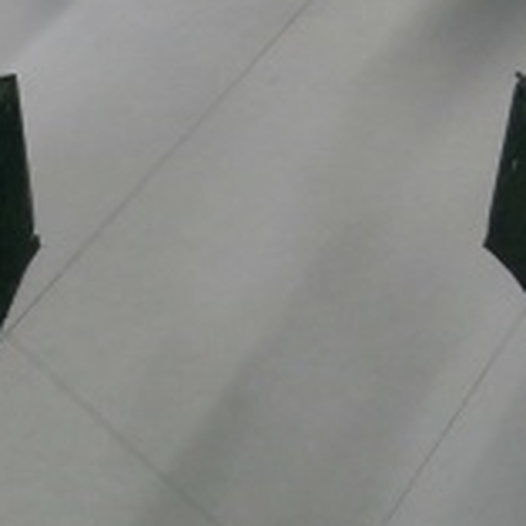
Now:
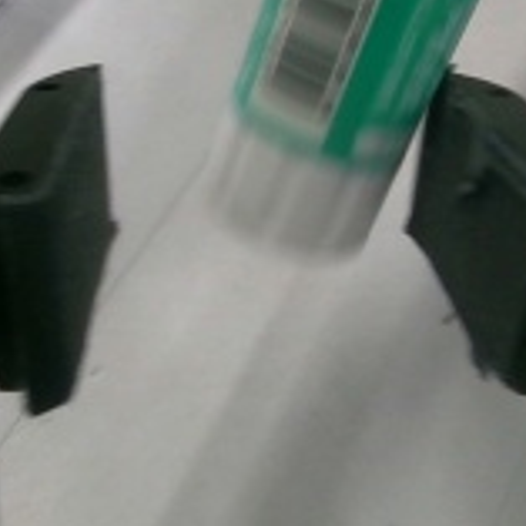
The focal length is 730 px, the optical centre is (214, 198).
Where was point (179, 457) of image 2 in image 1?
[333, 145]
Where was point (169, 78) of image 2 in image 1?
out of view
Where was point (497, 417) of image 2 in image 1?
out of view
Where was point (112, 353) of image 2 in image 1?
[281, 73]
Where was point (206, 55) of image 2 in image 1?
out of view
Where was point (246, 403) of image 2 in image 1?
[389, 112]
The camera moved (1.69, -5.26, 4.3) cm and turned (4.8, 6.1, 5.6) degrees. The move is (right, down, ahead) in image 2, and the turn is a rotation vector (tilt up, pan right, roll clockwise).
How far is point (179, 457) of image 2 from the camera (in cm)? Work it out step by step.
Match in image 1: (333, 145)
Lens distortion: small
Corrected for the turn = (333, 145) rotated by (-4.8, -6.1, -5.6) degrees = (251, 199)
Parallax in y = 199 - 457 = -258 px
Pixels from centre = 199 - 198 = 1 px
Depth = (focal length * move down - pixels from centre * move ahead) / parallax = (730 * (-5.26) - 1 * 4.3) / (-258) = (-3839.8 - 4.3) / (-258) = -3844.1 / (-258) = 14.9 cm
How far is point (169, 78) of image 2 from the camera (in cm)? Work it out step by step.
Match in image 1: out of view, so can't triangulate
Depth by eye: about 19.9 cm
